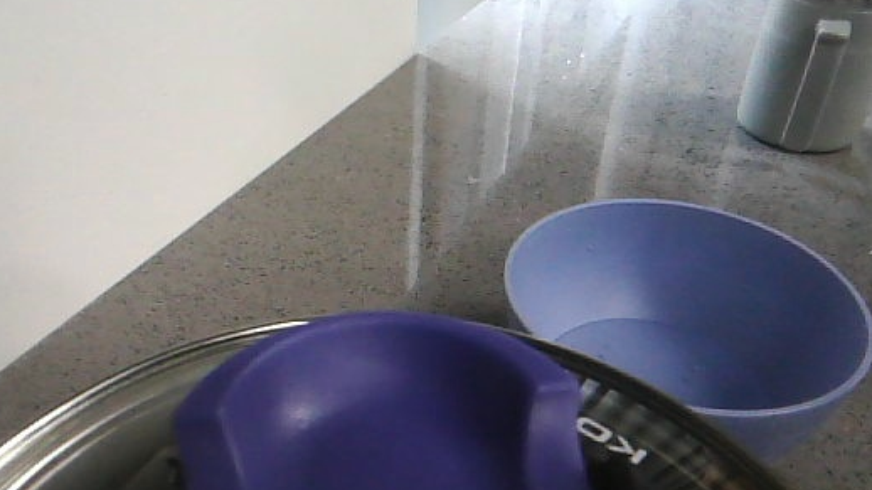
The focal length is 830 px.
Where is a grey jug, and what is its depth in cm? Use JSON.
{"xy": [825, 44], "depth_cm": 56.2}
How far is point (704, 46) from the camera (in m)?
0.780
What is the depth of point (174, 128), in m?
0.463
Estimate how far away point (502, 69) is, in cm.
71.7
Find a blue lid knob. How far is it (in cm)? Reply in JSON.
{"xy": [396, 465], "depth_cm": 10.9}
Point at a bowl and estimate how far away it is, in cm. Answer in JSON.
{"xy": [699, 314], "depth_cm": 43.1}
